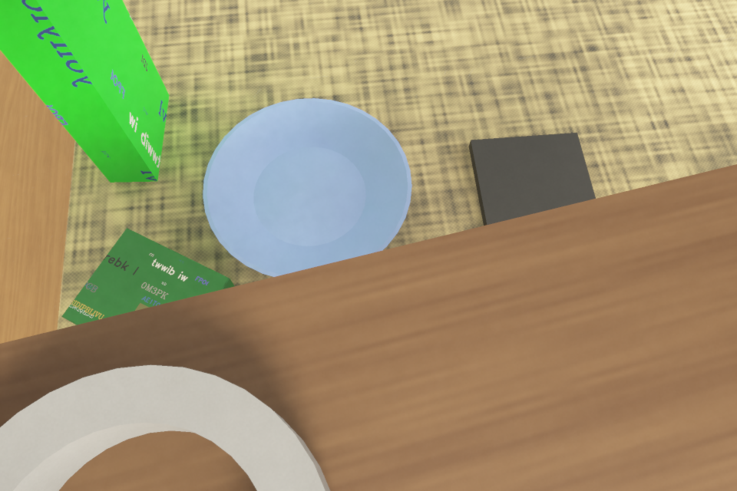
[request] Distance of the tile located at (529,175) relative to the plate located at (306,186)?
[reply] 176 mm
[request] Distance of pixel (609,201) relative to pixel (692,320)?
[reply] 50 mm
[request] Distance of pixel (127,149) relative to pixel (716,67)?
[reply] 500 mm
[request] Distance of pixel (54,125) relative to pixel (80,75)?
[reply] 1167 mm
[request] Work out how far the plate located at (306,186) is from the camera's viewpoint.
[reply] 440 mm
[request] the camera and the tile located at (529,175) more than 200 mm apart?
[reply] yes
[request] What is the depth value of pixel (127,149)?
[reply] 401 mm
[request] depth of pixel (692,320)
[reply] 189 mm
